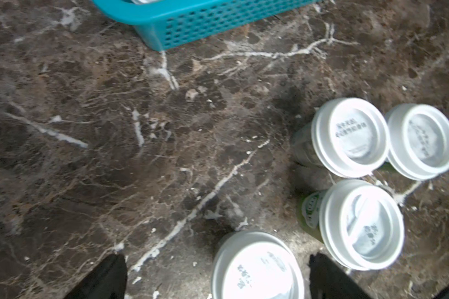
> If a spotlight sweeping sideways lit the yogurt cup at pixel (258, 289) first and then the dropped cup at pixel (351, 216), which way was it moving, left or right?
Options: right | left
right
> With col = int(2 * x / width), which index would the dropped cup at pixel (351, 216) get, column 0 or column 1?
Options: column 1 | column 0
column 1
